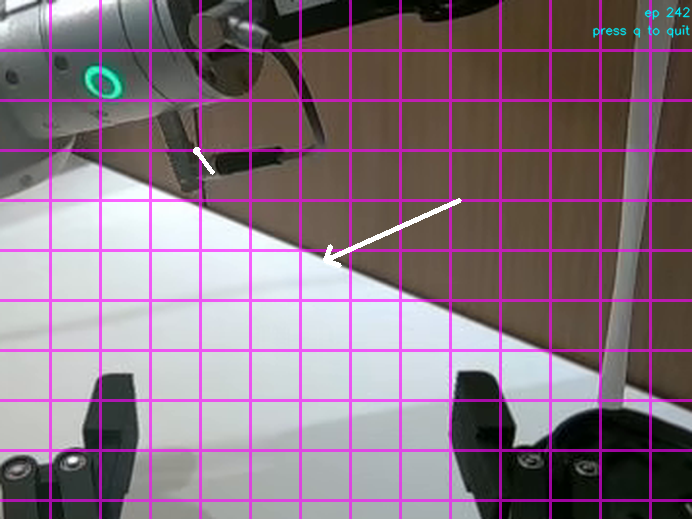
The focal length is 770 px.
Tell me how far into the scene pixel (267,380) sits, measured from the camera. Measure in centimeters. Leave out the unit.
52.3

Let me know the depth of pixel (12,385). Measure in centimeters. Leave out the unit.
51.6

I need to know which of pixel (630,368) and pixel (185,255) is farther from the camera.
pixel (185,255)

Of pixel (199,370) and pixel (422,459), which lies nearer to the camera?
pixel (422,459)

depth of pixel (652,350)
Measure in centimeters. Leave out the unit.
50.0

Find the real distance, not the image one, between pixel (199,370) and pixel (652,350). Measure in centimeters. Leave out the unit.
29.4

